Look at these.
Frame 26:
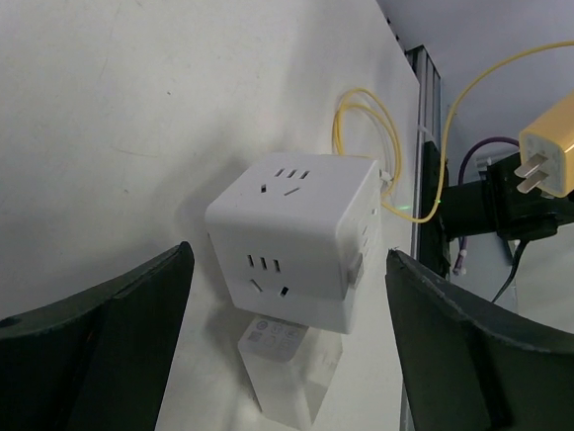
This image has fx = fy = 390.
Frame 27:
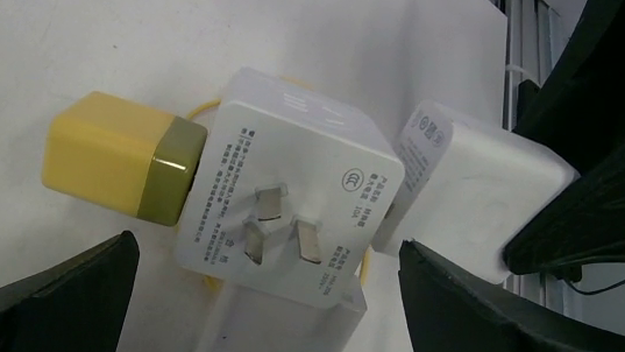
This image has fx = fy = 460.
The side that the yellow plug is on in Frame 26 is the right.
